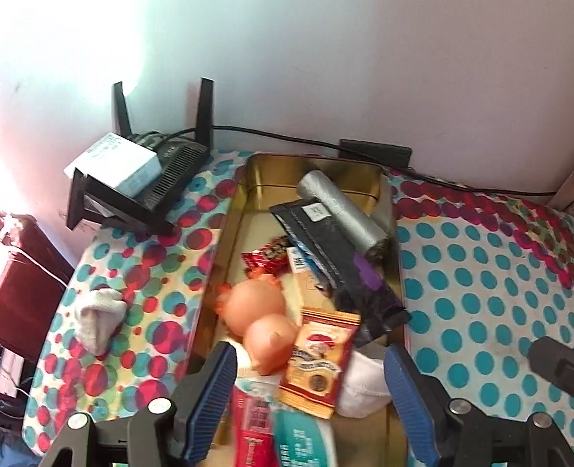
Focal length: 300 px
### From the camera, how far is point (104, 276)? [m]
Depth: 0.306 m.

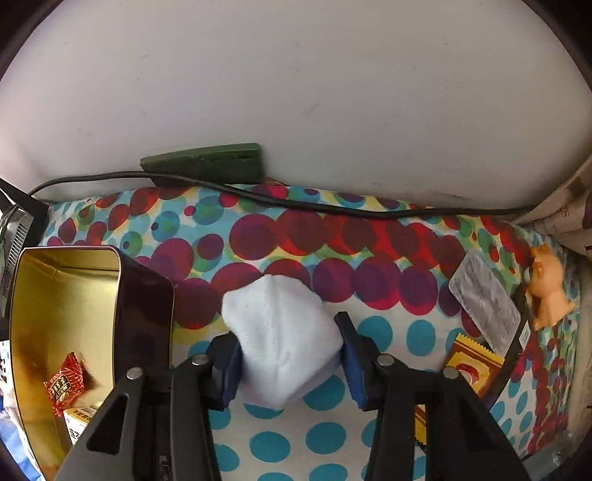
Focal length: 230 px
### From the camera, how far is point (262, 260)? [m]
Depth: 0.137 m.

